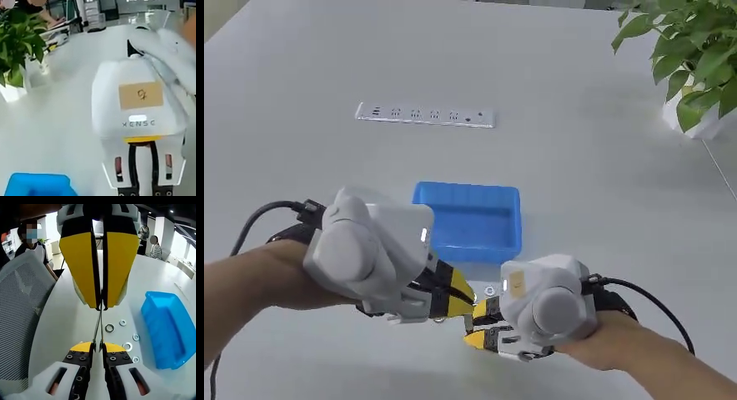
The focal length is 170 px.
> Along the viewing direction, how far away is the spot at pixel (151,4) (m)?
~4.708 m
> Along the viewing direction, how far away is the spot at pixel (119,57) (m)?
~0.720 m
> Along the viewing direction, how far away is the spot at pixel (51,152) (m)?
~0.339 m
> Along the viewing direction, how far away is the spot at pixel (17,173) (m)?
~0.245 m
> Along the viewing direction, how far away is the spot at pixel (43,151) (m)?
~0.349 m
